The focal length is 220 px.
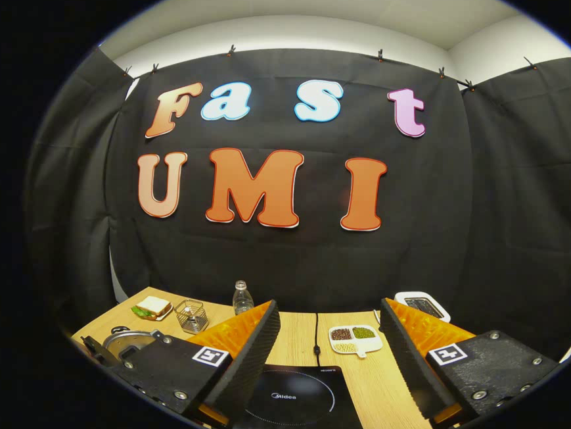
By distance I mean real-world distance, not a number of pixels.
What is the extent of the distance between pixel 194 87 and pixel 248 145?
483 millimetres

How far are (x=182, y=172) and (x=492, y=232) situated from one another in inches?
47.49

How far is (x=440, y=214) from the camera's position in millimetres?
624

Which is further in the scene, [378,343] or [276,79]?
[276,79]

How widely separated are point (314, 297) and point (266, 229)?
328mm

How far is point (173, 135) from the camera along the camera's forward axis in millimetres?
708

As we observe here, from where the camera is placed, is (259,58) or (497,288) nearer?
(497,288)

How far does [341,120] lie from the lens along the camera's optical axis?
25.28 inches

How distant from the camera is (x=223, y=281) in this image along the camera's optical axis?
73.1 centimetres

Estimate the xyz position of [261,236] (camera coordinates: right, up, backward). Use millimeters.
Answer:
(-83, -83, -700)

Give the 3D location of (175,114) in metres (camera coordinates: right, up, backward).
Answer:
(-0.499, 0.464, -0.712)

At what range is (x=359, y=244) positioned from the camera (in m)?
0.670

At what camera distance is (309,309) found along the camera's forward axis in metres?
0.711

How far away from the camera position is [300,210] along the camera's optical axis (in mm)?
678

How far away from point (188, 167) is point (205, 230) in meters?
0.266

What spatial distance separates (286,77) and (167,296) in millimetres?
1109

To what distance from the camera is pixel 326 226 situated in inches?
26.60

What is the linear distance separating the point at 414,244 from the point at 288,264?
0.460m

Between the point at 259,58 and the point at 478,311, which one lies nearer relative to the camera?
the point at 478,311

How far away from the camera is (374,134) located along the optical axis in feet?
2.079

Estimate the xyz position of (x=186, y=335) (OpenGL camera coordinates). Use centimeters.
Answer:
(-33.3, -41.4, -49.4)
